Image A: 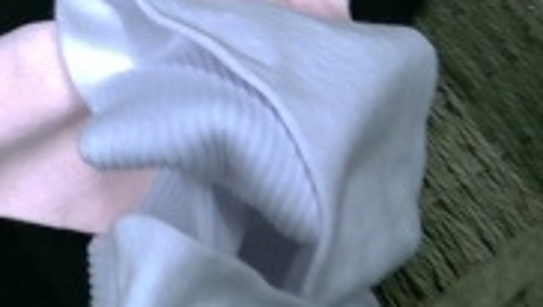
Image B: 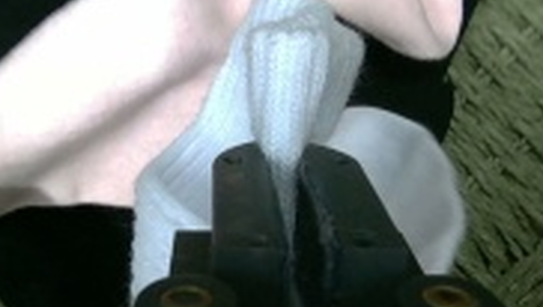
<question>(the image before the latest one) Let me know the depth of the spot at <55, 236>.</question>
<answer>approximately 0.232 meters</answer>
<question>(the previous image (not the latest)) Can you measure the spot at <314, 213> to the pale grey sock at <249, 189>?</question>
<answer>approximately 0.019 meters</answer>
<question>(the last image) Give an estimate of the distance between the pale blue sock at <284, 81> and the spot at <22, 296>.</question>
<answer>approximately 0.147 meters</answer>
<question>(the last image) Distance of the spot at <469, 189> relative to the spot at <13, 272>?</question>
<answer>approximately 0.159 meters</answer>
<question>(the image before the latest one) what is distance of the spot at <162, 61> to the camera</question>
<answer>approximately 0.193 meters</answer>
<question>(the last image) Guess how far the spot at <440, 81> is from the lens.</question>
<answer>approximately 0.214 meters</answer>
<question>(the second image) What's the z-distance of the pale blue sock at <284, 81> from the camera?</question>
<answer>approximately 0.117 meters</answer>
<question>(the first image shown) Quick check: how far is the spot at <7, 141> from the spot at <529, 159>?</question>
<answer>approximately 0.187 meters</answer>
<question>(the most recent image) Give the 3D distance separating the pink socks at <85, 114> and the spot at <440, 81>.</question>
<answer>approximately 0.113 meters</answer>
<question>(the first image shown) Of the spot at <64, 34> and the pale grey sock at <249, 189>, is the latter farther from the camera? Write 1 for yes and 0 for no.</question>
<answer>0</answer>
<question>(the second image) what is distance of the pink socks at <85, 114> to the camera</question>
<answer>approximately 0.191 meters</answer>
